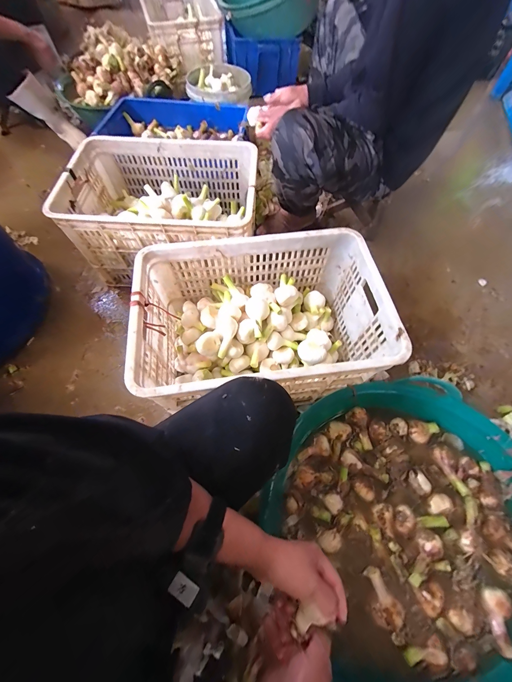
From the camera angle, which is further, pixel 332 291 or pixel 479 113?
pixel 479 113

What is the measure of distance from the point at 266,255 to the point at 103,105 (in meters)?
1.139

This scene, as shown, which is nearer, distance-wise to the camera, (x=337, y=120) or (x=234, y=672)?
(x=234, y=672)

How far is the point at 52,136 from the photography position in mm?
1318

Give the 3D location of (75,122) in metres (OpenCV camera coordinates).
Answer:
(-0.960, -1.163, 1.386)

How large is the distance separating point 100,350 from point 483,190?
5.292 feet

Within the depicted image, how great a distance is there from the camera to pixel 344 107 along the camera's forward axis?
66.1cm

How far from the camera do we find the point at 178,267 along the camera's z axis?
0.658 m

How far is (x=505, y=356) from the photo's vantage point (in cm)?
80.3

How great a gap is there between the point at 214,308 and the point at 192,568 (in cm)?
54.2

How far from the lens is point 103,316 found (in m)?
0.860

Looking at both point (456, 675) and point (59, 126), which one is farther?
point (59, 126)

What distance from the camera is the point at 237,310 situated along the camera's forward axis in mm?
674

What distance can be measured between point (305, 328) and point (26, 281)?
40.00 inches

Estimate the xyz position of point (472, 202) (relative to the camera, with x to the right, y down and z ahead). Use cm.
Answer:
(93.7, -60.1, 112.6)

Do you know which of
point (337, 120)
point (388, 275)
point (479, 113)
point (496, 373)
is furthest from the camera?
point (479, 113)

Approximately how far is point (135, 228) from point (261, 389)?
1.864 feet

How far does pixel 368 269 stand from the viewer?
0.598 meters

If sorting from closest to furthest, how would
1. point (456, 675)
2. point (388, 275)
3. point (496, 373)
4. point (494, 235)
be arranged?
point (456, 675) < point (496, 373) < point (388, 275) < point (494, 235)

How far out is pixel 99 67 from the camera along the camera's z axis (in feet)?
3.549

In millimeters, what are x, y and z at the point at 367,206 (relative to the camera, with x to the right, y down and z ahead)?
(478, -577, 1116)

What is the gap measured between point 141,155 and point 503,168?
5.183 ft

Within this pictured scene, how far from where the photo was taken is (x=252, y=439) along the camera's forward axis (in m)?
0.366
